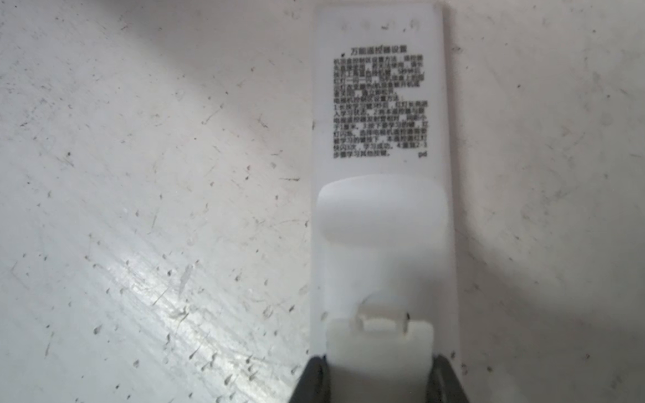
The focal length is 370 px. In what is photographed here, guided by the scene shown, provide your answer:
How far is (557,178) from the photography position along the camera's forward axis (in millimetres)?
127

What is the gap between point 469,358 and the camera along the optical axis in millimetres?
130

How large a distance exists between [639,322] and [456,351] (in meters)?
0.07

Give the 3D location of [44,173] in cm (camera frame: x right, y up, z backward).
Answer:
(-10.5, 1.1, -16.2)

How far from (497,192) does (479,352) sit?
0.05m

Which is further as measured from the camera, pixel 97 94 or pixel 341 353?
pixel 97 94

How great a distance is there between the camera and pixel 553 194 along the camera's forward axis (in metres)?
0.13

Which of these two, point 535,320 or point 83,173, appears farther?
point 83,173

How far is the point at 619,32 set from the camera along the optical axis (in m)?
0.12

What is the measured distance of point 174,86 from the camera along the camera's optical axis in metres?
0.16

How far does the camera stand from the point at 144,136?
156 millimetres

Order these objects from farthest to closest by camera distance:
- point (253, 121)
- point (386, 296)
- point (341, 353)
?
point (253, 121) → point (386, 296) → point (341, 353)

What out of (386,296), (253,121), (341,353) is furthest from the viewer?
(253,121)

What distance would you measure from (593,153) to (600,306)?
5.2cm

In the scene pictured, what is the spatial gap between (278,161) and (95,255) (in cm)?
7.5

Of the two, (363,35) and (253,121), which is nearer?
(363,35)

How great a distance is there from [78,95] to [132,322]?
87 mm

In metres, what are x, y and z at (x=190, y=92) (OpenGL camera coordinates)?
(-0.051, 0.041, -0.154)

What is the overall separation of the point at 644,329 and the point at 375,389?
0.10m

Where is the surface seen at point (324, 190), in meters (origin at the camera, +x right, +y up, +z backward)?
(0.002, 0.004, -0.124)

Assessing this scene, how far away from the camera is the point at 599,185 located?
124mm

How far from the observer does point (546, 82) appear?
5.10 inches

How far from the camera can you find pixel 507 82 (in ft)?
0.43
